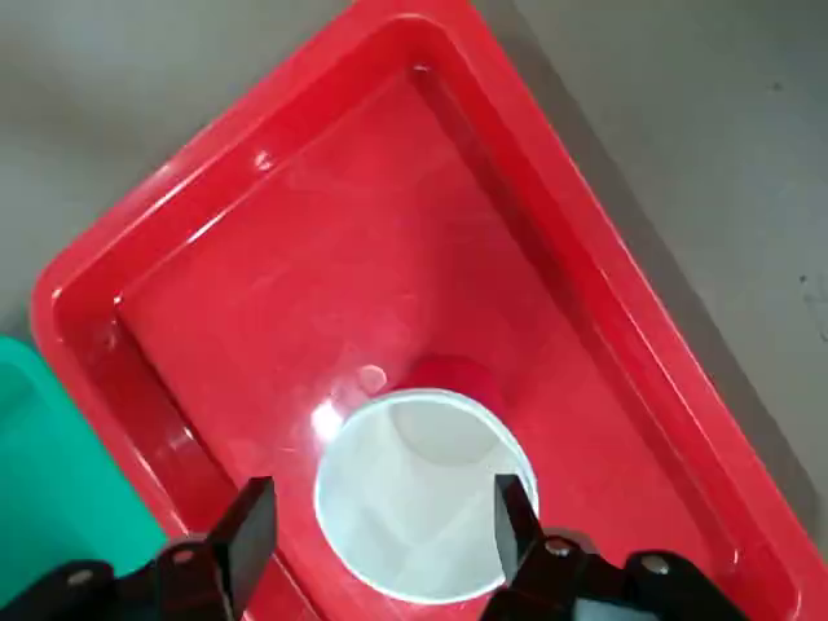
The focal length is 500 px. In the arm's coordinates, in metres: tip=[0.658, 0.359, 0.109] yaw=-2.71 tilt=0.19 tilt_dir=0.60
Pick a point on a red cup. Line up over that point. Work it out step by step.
Red cup: pixel (426, 492)
Where the gripper would land: (430, 403)
Error right in the image ~ 0.002 m
Error up in the image ~ -0.035 m
Image right, in the arm's axes = (cos(yaw), sin(yaw)) = (cos(-2.71), sin(-2.71)) = (-0.908, -0.418)
Image up, in the arm's axes = (-sin(yaw), cos(yaw)) = (0.418, -0.908)
Move = error right * image right + error up * image up = 0.002 * (-0.908, -0.418) + (-0.035) * (0.418, -0.908) = (-0.016, 0.031) m
Target = tip + move = (0.658, 0.359) + (-0.016, 0.031) = (0.642, 0.390) m
Length of the move = sqrt((-0.016)**2 + 0.031**2) = 0.035 m
Lined up before moving (within 0.02 m)? 0.035 >= 0.02, so no
